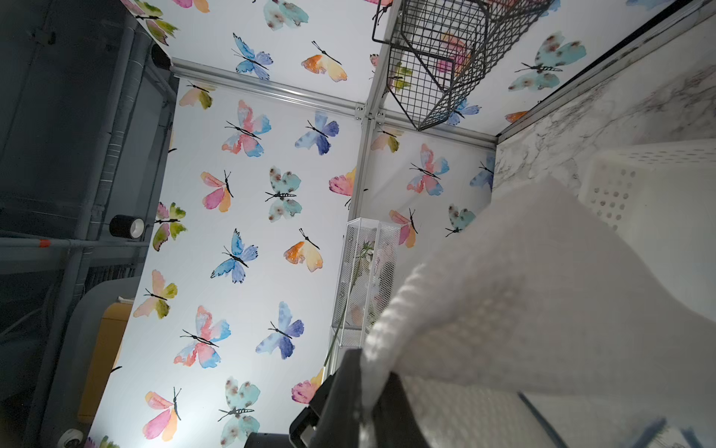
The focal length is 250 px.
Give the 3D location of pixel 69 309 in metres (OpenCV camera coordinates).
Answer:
(-2.050, 0.574, 1.765)

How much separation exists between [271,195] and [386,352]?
708 millimetres

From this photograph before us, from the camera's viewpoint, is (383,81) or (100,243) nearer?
(383,81)

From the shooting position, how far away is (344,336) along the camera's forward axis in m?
0.593

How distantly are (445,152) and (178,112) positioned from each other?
78.4 cm

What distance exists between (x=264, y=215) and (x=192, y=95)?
37.7 centimetres

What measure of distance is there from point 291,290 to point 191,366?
1.011 feet

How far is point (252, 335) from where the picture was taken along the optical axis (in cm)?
68.8

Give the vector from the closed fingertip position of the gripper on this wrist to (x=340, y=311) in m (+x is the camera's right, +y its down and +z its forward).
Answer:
(-0.050, 0.163, 0.547)

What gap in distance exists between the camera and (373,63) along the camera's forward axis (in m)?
0.567

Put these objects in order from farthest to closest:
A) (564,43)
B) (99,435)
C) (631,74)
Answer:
(99,435)
(564,43)
(631,74)

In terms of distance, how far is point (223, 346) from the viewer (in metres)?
0.676

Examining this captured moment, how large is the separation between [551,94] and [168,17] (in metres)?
0.869

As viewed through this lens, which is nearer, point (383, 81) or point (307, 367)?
point (383, 81)

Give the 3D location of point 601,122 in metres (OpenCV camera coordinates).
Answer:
(0.424, -0.163, 0.439)

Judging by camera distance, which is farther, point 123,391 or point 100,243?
point 100,243

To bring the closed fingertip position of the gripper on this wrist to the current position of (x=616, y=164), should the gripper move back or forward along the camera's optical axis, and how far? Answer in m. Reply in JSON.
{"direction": "forward", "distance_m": 0.257}

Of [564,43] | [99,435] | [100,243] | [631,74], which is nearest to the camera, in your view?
[631,74]

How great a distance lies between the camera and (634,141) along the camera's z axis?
38.2cm

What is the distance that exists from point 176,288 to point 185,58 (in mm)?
576

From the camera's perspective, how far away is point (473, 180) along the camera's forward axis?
77.7cm

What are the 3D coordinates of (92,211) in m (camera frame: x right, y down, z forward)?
(-2.090, -0.077, 1.949)

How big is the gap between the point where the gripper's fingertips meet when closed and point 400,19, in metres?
0.493

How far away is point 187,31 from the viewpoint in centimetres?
57.8

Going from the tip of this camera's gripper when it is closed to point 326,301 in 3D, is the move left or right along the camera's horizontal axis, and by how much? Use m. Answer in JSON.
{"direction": "left", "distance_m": 0.095}

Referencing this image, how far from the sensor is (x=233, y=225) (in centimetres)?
71.2

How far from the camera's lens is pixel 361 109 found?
0.723m
